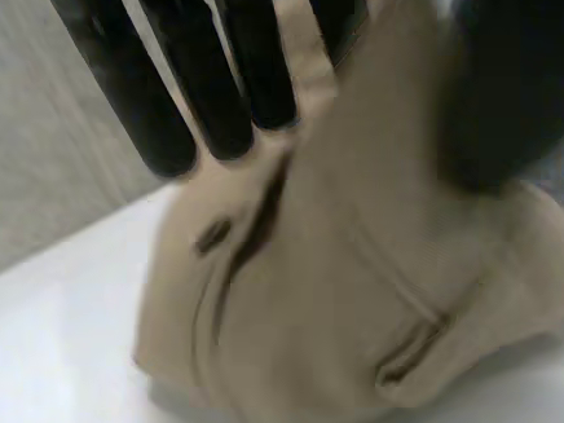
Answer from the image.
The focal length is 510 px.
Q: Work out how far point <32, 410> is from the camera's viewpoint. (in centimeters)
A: 31.4 cm
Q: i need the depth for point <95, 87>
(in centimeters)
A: 53.8 cm
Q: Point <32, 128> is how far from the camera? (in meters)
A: 0.517 m
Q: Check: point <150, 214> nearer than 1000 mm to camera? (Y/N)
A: Y
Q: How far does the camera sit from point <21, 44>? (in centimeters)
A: 50.3 cm
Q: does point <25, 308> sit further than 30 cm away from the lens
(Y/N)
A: Y
